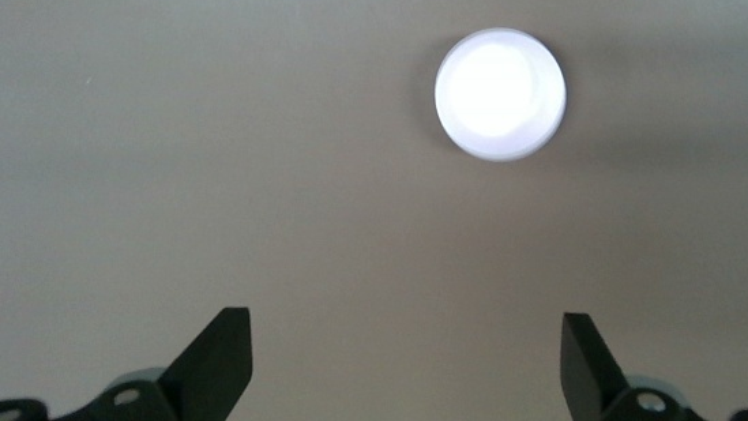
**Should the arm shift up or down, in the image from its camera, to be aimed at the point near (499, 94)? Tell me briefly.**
Needs to go up.

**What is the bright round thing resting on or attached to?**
A plain greyish-beige surface

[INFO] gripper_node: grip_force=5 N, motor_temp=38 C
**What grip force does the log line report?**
The log line reports a grip force of 5 N.

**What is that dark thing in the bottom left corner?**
A black gripper finger

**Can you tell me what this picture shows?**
A glowing white round object sits against a plain greyish-beige surface, with two dark gripper fingers reaching in from the bottom corners.

